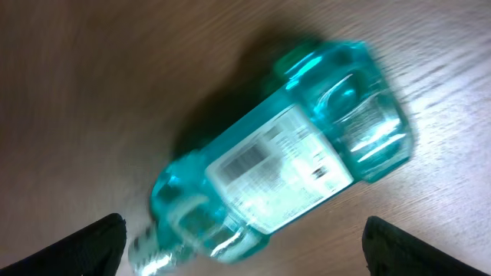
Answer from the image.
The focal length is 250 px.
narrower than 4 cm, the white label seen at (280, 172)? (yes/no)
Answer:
no
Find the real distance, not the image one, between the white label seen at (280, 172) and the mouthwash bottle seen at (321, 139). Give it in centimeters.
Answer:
2.5 cm
